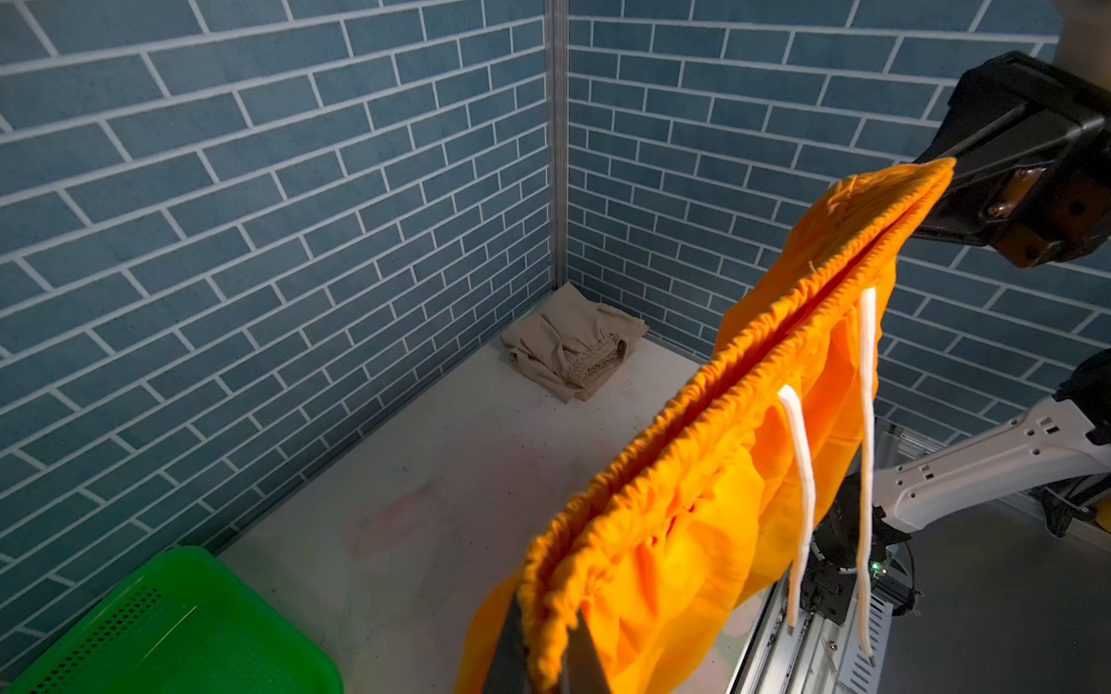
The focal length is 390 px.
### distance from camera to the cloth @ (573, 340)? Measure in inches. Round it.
Its depth is about 34 inches.

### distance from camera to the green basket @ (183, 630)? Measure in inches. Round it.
Its depth is about 22 inches.

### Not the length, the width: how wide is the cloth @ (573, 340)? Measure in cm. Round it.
Probably around 23 centimeters.

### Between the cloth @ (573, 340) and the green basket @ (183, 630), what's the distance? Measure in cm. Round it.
They're about 78 centimeters apart.

